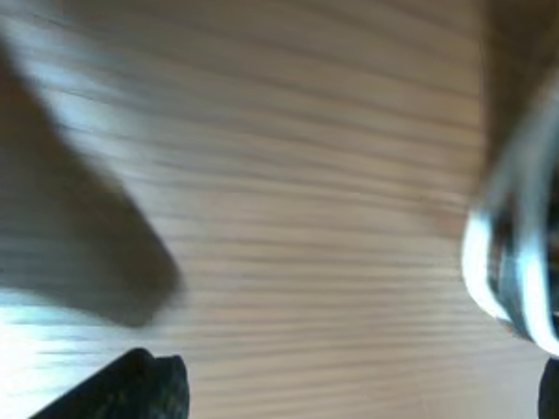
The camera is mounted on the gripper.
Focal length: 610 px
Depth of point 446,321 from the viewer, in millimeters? 150
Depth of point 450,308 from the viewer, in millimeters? 146
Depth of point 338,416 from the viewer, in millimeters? 157
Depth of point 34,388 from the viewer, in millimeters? 106
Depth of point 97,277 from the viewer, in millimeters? 96
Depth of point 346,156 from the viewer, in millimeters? 101
